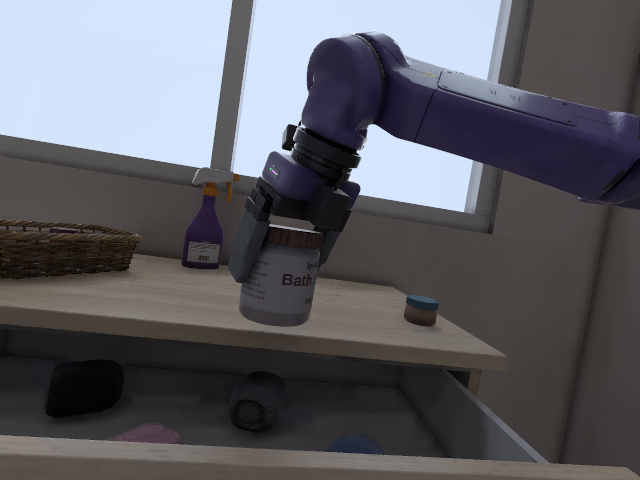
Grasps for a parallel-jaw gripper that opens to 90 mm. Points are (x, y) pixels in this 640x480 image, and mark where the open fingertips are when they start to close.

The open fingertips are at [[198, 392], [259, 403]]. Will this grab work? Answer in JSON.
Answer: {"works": false, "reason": "finger_hits_object"}

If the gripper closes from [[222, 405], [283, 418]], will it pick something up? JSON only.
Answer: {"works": true}

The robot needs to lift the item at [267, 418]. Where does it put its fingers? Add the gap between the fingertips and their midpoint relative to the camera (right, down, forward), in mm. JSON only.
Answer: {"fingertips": [[227, 398], [289, 410]], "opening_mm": 88, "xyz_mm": [-86, 230, 470]}

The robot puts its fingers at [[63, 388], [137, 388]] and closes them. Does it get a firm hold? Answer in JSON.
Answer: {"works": false, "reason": "finger_hits_object"}

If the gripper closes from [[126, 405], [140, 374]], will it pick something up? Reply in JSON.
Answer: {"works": false, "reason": "misses"}

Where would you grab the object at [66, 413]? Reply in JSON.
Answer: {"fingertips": [[39, 397], [123, 393]]}

